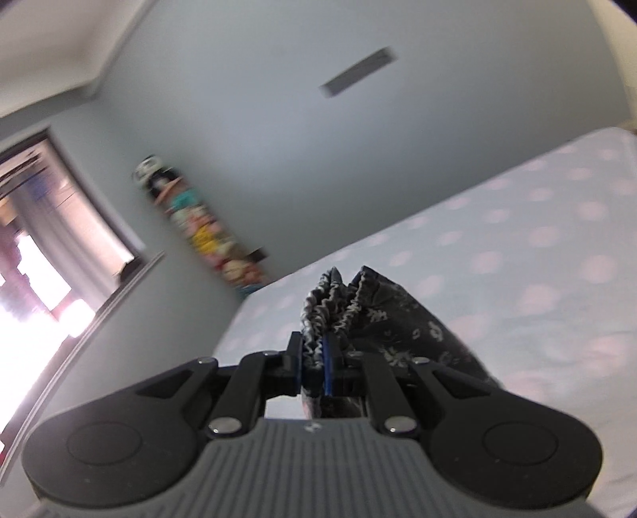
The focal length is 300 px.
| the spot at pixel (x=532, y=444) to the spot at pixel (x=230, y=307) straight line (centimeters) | 240 |
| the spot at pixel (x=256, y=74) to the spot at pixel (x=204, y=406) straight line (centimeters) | 185 |
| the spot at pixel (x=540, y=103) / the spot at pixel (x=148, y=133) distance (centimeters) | 262 |
